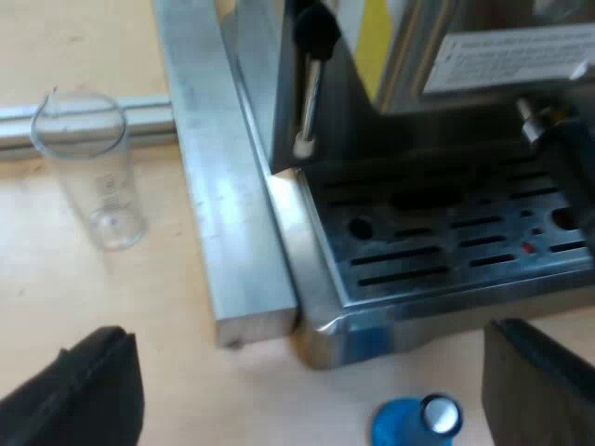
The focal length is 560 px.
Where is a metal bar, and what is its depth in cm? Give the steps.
Position in the image: (228, 203)
Edges: (185, 175), (256, 161)
Size in the image = √((256 − 185)² + (175 − 161)²) = 72 px
Real size ≈ 5.1 cm
Depth = focal length × real size / size in the image = 560 × 5.1 / 72 = 39.7 cm
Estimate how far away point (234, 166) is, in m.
0.400
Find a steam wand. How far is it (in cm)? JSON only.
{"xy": [311, 84], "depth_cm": 32.3}
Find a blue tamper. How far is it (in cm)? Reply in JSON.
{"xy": [418, 423], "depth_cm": 30.5}
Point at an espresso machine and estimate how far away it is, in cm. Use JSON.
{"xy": [438, 122], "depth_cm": 39.2}
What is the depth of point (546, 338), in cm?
10.4
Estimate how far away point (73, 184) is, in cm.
33.5
